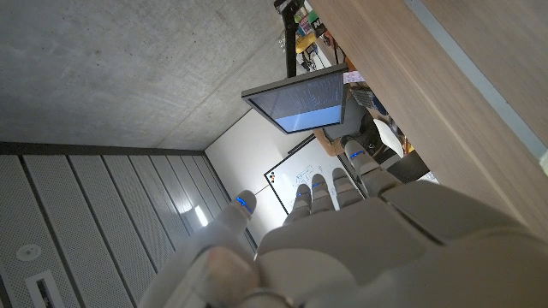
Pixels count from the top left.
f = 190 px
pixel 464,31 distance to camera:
19.2cm
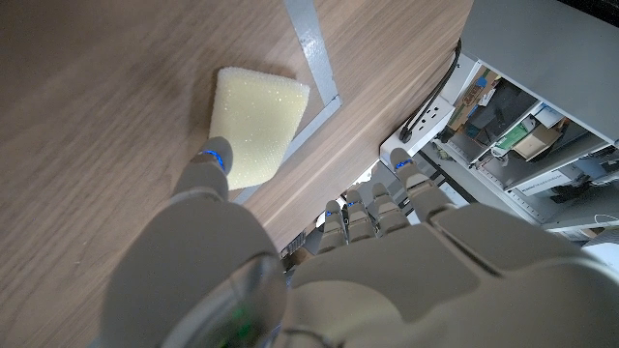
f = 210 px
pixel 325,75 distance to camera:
19.3cm
